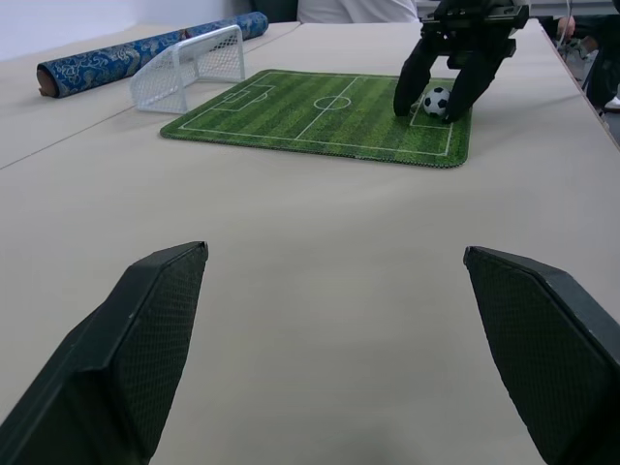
(1) Would you mind estimating how wide the soccer ball is? Measure in inches. Number only.
Solution: 0.7
(2) Looking at this photo, what's the depth of the soccer ball? Measure in inches. Number only.
Solution: 11.5
